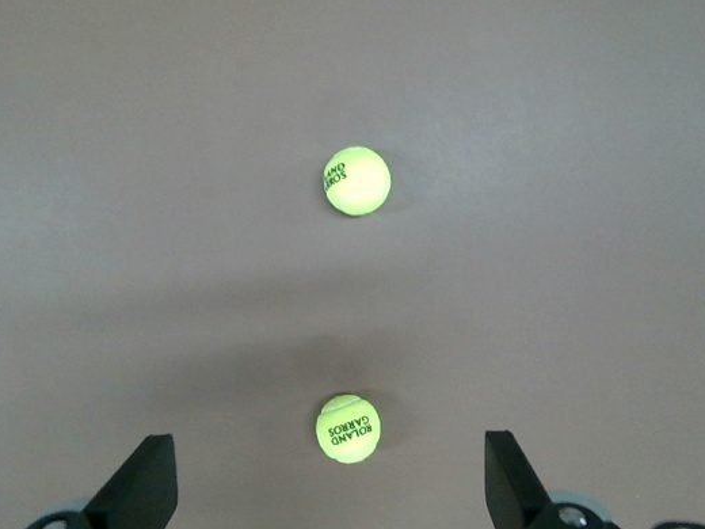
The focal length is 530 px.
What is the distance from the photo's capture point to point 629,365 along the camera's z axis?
1.863ft

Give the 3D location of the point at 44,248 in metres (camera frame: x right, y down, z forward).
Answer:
(-0.340, -0.017, 0.582)

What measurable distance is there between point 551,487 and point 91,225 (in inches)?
23.06

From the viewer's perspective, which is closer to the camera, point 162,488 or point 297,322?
point 162,488

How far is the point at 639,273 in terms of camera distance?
55.7cm

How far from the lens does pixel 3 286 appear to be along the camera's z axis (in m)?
0.59

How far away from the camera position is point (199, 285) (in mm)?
579

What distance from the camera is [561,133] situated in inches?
21.46

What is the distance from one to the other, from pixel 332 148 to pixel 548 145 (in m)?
0.23

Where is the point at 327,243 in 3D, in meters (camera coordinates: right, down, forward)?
(-0.027, -0.023, 0.568)

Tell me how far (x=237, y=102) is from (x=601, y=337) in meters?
0.47

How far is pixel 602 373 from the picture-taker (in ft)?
1.87

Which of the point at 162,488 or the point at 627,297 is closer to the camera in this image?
the point at 162,488

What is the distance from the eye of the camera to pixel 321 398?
58.6 centimetres

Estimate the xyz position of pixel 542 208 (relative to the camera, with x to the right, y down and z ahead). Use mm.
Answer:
(204, -60, 554)

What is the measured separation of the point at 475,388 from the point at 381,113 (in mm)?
315

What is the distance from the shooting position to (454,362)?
22.67 inches

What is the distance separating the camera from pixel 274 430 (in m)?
0.59

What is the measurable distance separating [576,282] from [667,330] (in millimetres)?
114

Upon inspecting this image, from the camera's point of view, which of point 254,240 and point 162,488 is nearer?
point 162,488

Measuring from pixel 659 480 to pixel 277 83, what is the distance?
0.61 metres
